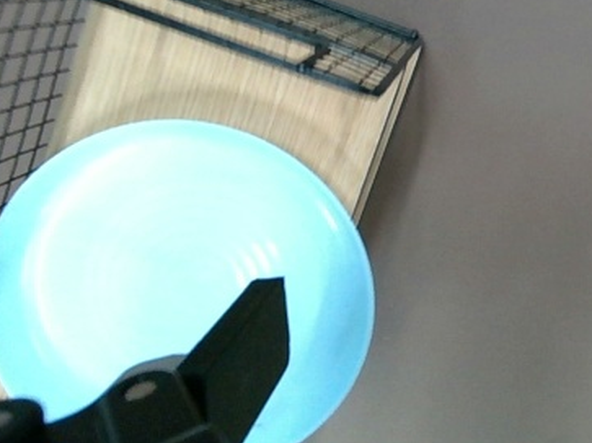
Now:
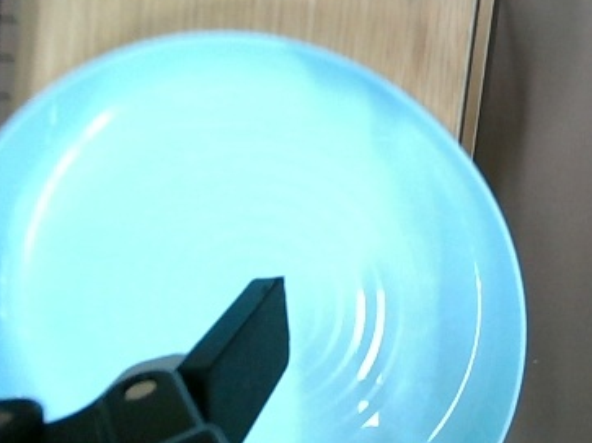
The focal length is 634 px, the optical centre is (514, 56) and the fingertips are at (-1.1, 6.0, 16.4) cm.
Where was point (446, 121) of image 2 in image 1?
[347, 199]
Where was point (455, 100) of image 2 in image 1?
[357, 185]
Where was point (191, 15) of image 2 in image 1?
[191, 96]
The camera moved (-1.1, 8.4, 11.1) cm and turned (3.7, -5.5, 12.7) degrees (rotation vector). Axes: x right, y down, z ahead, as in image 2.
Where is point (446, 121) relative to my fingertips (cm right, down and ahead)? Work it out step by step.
Match in image 1: (347, 199)
Lens distortion: small
Without the rotation = (347, 199) rotated by (-3.7, 5.5, -12.7) degrees = (447, 266)
Shift in y = 266 − 121 = 145 px
Pixels from centre = 266 − 56 = 210 px
Depth = (focal length × move down − pixels from centre × move ahead) ÷ shift = (634 × 8.4 − 210 × 11.1) ÷ 145 = (5325.6 − 2331) ÷ 145 = 2994.6 ÷ 145 = 20.7 cm
Right of the camera = (x − centre x) × depth ÷ focal length = (446 − 514) × 20.7 ÷ 634 = -2.2 cm
Down from the camera = (y − centre y) × depth ÷ focal length = (121 − 56) × 20.7 ÷ 634 = 2.1 cm
From the fingertips = (right, down, depth) − fingertips = (-2.2, 2.1, 20.7) − (-1.1, 6.0, 16.4) = (-1.1, -3.9, 4.3) cm
Between the fingers? no
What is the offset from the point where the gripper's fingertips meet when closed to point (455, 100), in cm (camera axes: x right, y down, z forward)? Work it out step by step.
Match in image 1: (357, 185)
Lens distortion: small
Without the rotation = (357, 185) rotated by (-3.7, 5.5, -12.7) degrees = (454, 250)
Shift in y = 250 − 100 = 150 px
Pixels from centre = 250 − 56 = 194 px
Depth = (focal length × move down − pixels from centre × move ahead) ÷ shift = (634 × 8.4 − 194 × 11.1) ÷ 150 = (5325.6 − 2153.4) ÷ 150 = 3172.2 ÷ 150 = 21.1 cm
Right of the camera = (x − centre x) × depth ÷ focal length = (455 − 514) × 21.1 ÷ 634 = -2.0 cm
Down from the camera = (y − centre y) × depth ÷ focal length = (100 − 56) × 21.1 ÷ 634 = 1.5 cm
From the fingertips = (right, down, depth) − fingertips = (-2.0, 1.5, 21.1) − (-1.1, 6.0, 16.4) = (-0.9, -4.5, 4.7) cm
Between the fingers? no
